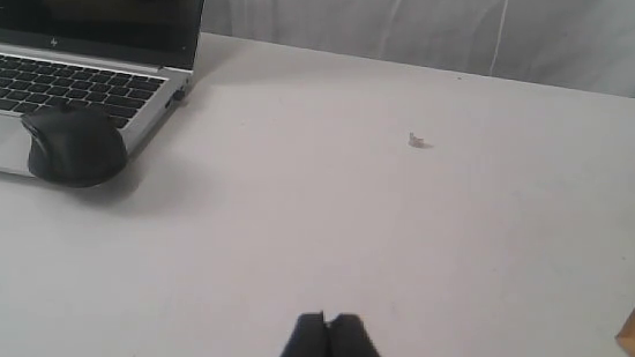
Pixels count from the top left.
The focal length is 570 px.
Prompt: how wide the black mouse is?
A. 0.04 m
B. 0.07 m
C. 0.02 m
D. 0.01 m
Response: B.

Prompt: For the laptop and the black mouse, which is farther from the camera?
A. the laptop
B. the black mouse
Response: A.

